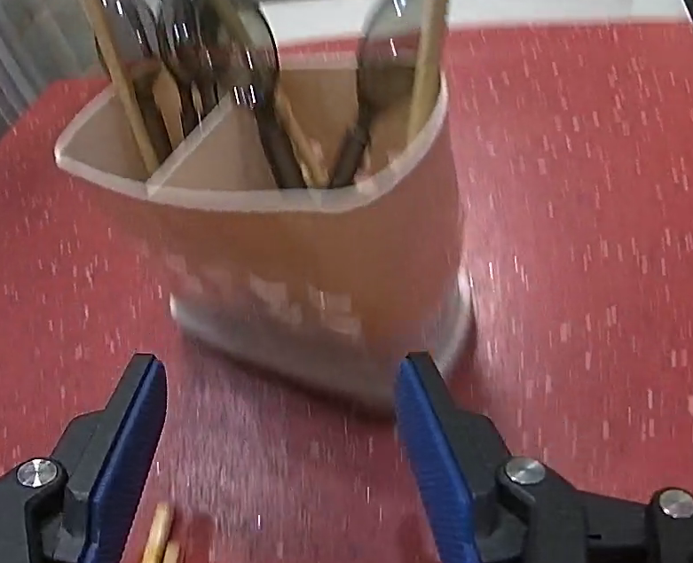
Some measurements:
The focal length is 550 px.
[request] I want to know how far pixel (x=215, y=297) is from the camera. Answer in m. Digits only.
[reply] 0.228
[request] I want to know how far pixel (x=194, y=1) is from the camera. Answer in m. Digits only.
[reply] 0.204
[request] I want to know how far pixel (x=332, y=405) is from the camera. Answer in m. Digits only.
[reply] 0.251
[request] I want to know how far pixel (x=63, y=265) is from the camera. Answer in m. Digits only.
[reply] 0.367
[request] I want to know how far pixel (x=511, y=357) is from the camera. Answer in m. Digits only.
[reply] 0.245
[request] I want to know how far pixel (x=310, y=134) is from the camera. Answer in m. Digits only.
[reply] 0.218
